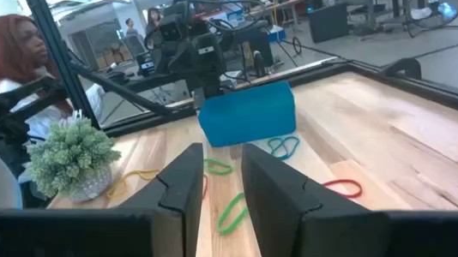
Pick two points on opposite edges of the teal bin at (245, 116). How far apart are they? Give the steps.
True size ≈ 17.5 cm
Opposite edges: (201, 126), (294, 105)
Apparent size = √((294 − 201)² + (126 − 105)²) = 95 px
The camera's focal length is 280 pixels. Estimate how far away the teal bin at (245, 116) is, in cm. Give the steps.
Distance from the camera = focal length × true size ÷ apparent size = 280 × 17.5 ÷ 95 = 51.6 cm
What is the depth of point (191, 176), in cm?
7.6
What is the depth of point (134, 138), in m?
0.74
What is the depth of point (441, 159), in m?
0.34
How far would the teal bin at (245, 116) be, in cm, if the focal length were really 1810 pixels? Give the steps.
Distance from the camera = focal length × true size ÷ apparent size = 1810 × 17.5 ÷ 95 = 333.4 cm
